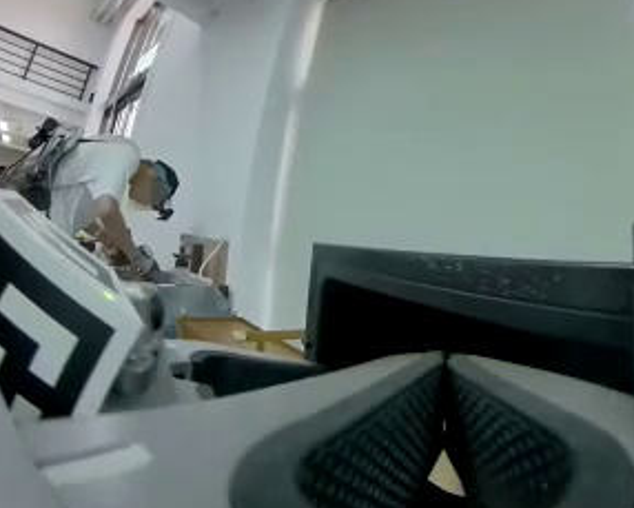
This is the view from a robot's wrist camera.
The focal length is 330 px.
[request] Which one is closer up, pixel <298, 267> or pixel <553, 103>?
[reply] pixel <553, 103>
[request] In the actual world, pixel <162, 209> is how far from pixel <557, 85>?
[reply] ~184.7 cm
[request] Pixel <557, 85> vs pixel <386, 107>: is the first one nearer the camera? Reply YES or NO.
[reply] YES
